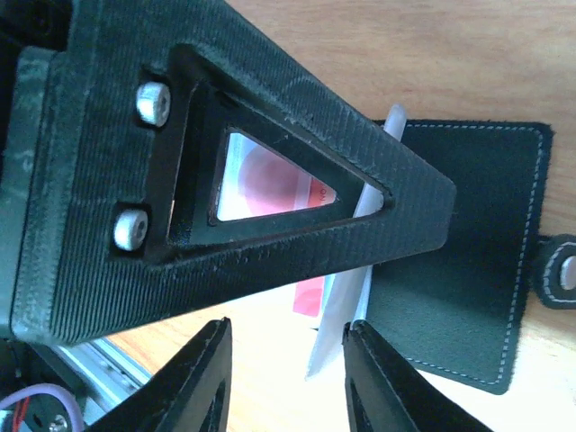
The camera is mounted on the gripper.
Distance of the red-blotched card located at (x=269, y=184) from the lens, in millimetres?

187

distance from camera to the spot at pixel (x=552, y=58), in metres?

0.130

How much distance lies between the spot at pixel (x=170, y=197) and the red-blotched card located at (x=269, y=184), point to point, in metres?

0.121

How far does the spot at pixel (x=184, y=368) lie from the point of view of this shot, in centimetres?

6.7

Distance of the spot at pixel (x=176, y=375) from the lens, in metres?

0.064

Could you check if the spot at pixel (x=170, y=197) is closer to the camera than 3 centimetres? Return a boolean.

false

